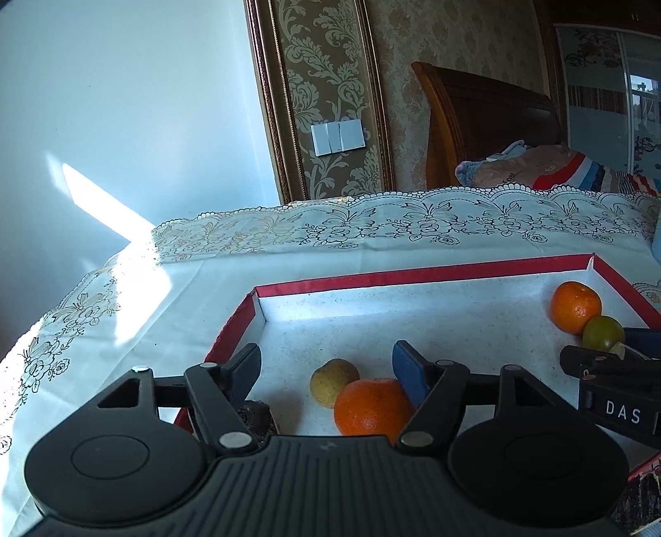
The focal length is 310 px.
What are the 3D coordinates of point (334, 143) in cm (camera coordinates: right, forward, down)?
(2.2, 82.4, -37.2)

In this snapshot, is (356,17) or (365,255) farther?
(356,17)

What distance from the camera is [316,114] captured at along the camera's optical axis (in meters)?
0.768

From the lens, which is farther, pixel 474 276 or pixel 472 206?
pixel 472 206

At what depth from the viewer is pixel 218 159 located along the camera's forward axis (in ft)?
2.348

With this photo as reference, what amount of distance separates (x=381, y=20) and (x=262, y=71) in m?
0.563

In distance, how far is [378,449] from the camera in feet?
0.187

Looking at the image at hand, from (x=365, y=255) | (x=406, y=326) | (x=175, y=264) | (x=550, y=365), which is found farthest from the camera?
(x=175, y=264)

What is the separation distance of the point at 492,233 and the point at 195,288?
36.8cm

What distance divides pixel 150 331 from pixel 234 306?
9.2 cm

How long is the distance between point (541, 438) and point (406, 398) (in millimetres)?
86

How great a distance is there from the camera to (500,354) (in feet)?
0.598

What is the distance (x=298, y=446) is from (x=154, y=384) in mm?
56

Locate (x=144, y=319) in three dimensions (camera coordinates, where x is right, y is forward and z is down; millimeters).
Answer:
(-196, 291, 48)

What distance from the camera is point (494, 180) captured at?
2.901 feet

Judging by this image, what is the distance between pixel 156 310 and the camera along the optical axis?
30.7 cm

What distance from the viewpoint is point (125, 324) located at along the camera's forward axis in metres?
0.288

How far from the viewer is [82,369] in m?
0.224

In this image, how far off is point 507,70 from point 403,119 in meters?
1.115

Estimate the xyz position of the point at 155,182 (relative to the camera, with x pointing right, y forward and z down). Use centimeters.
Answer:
(-42.9, 66.9, -23.1)

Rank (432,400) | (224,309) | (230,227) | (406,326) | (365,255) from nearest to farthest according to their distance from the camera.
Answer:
(432,400) < (406,326) < (224,309) < (365,255) < (230,227)

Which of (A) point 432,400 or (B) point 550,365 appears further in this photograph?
(B) point 550,365

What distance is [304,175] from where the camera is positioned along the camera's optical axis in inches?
32.03
